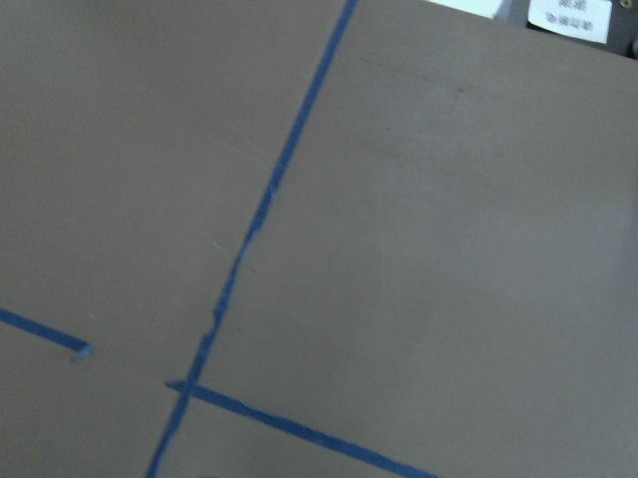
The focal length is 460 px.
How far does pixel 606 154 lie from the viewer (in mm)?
397

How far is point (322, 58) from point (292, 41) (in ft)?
0.109

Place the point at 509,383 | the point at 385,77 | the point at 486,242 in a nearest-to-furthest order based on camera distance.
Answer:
1. the point at 509,383
2. the point at 486,242
3. the point at 385,77

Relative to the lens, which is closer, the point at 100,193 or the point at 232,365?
the point at 232,365

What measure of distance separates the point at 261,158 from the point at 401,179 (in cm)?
12.4

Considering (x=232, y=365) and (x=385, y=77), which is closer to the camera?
(x=232, y=365)

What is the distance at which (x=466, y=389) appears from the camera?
1.193ft

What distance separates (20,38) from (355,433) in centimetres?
47.3

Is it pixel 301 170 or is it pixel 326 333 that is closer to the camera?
pixel 326 333

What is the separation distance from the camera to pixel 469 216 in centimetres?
39.2

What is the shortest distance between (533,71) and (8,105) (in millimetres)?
481

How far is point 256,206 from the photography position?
0.399 m

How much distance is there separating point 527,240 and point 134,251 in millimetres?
333

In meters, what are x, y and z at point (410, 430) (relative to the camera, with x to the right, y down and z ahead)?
(0.070, 0.151, 0.358)

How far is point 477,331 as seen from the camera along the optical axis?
373 mm

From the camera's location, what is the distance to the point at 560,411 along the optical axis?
1.176ft

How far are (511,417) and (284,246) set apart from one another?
226 mm

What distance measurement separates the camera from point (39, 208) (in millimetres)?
404

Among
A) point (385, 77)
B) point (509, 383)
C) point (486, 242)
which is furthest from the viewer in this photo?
point (385, 77)

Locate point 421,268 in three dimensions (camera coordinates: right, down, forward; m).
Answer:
(0.084, 0.026, 0.385)

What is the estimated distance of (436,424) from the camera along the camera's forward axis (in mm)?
359

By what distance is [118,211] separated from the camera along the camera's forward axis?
40.2 centimetres

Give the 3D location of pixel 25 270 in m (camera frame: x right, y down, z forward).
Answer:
(-0.252, 0.028, 0.394)
